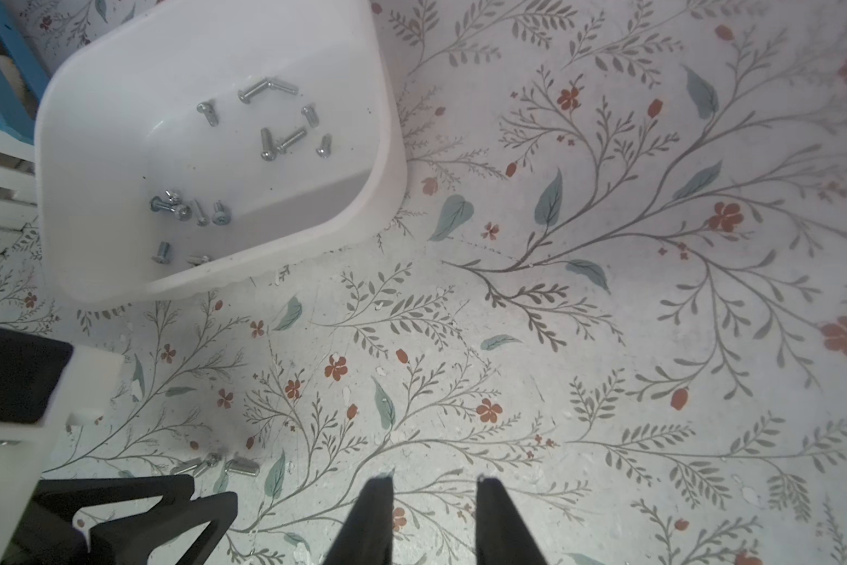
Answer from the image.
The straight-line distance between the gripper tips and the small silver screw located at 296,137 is 24.9 cm.
